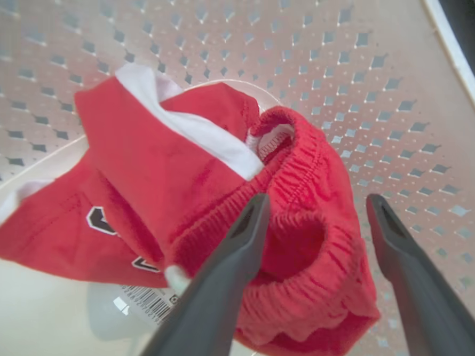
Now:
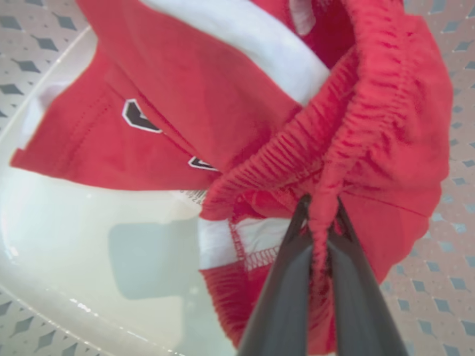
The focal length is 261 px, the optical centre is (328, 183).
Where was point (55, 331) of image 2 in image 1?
out of view
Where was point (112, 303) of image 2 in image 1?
out of view
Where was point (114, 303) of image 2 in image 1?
out of view
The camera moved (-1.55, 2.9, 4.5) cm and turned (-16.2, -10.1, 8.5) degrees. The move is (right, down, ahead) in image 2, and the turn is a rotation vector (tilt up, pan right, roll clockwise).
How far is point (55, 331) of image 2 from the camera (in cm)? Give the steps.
Match in image 1: out of view, so can't triangulate
Depth by eye ≈ 11.8 cm
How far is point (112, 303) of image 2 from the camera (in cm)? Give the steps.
Match in image 1: out of view, so can't triangulate
Depth by eye ≈ 14.3 cm
